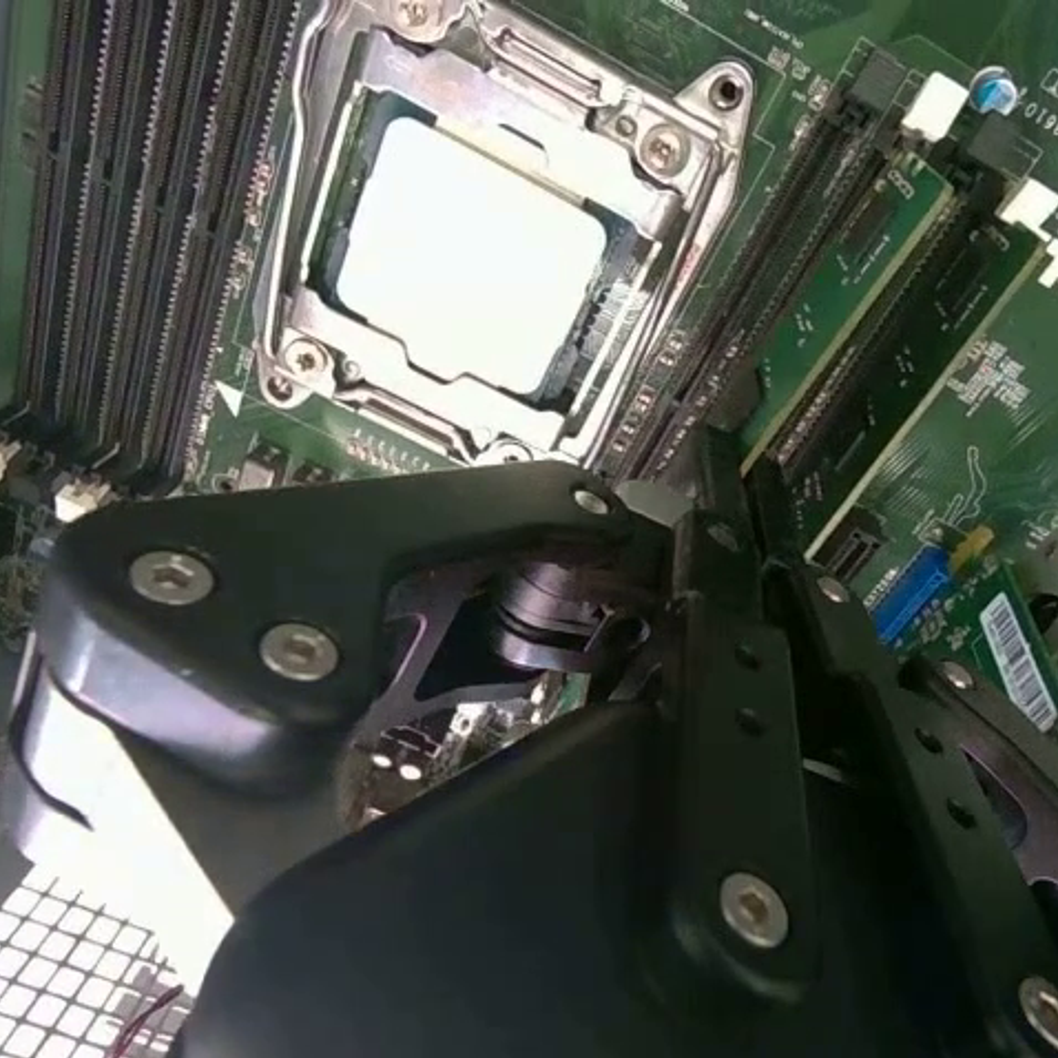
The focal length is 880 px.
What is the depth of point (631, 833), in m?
0.07
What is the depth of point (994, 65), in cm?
14.4
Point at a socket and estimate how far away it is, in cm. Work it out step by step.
Location: (476, 253)
Edges: (312, 191), (688, 285)
Span in pixels = √((688 − 312)² + (285 − 191)²) = 388 px
True span ≈ 7.1 cm
Depth = focal length × true span ÷ span in pixels = 880 × 7.1 ÷ 388 = 16.1 cm
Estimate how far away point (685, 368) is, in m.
0.17
